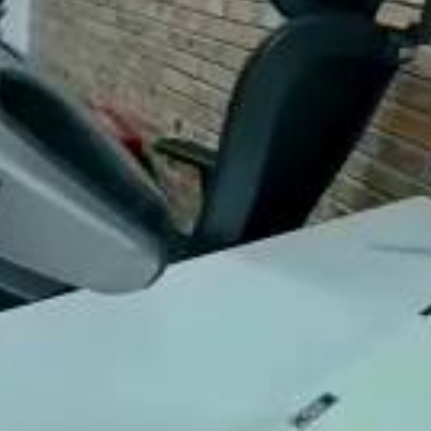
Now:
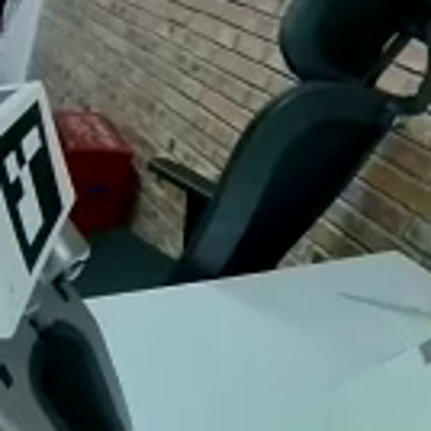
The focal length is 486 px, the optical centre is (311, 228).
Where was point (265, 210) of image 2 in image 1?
[274, 164]
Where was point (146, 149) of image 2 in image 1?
[153, 133]
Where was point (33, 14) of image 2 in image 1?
[22, 22]
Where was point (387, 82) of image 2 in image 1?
[386, 16]
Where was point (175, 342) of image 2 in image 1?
[198, 317]
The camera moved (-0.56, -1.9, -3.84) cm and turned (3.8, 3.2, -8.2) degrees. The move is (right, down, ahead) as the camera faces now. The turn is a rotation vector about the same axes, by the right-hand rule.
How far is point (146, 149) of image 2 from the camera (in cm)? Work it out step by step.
Same point in image 1: (153, 133)
Lens distortion: too large to triangulate
Depth by eye ~ 151.4 cm
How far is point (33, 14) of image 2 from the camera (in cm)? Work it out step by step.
Same point in image 1: (22, 22)
Lens distortion: too large to triangulate
Depth by eye ~ 216.8 cm
